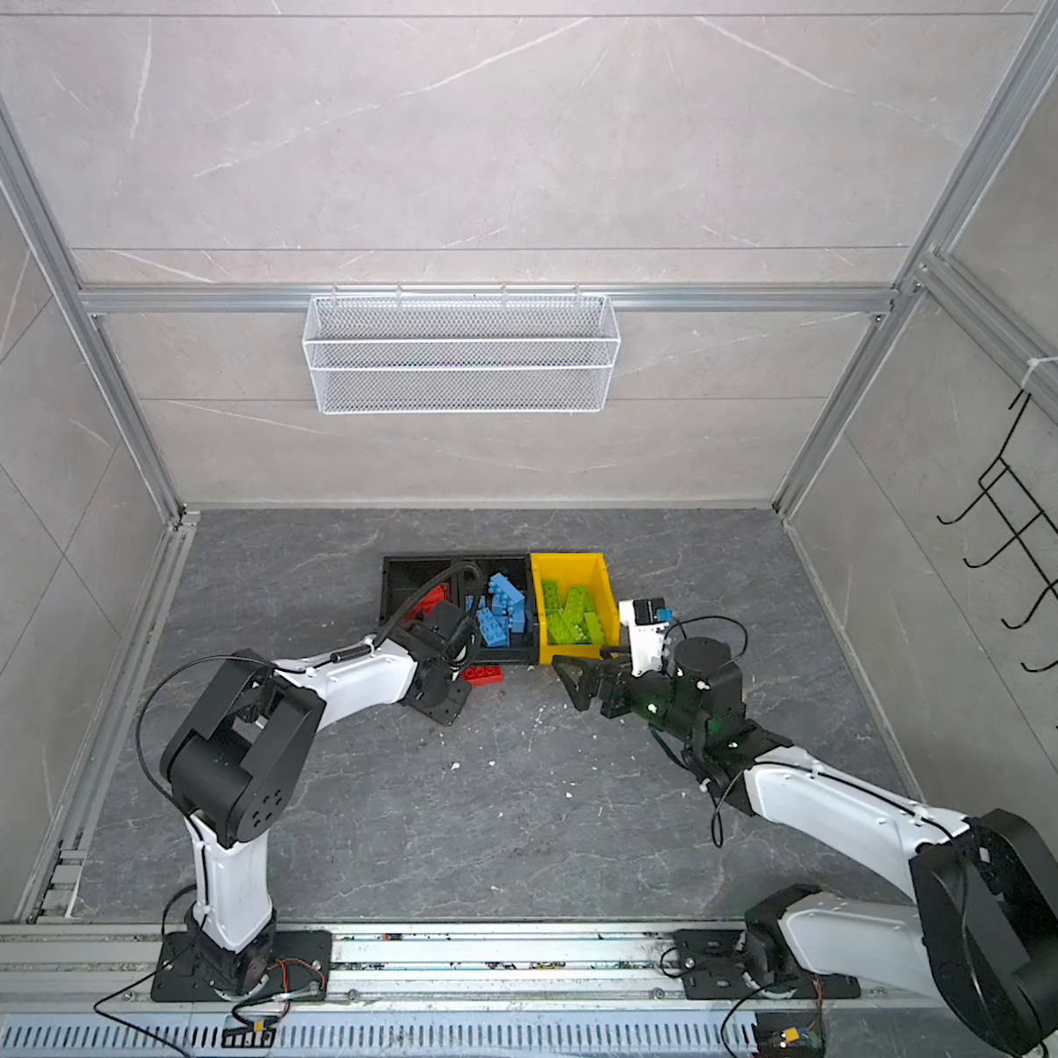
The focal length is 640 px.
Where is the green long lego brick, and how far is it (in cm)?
(577, 599), 105.5 cm
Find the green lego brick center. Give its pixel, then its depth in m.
(566, 626), 1.034 m
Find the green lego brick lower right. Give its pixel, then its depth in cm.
(595, 627), 101.9 cm
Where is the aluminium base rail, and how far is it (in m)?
(26, 991), 0.735 m
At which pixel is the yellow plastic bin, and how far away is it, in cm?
(591, 571), 107.3 cm
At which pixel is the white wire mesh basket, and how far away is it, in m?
(362, 361), 0.903 m
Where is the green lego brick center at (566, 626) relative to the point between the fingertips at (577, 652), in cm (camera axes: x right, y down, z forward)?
1.6, -1.8, 17.5
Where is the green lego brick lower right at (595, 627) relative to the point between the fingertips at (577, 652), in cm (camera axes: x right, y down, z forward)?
6.0, -1.8, 16.0
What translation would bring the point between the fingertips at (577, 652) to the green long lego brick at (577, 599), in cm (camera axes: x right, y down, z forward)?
3.9, -6.1, 19.6
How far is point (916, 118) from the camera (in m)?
0.784
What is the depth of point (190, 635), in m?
1.053
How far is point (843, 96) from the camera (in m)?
0.761
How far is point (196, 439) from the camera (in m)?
1.148
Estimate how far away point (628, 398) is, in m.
1.081
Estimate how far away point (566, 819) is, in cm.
86.2
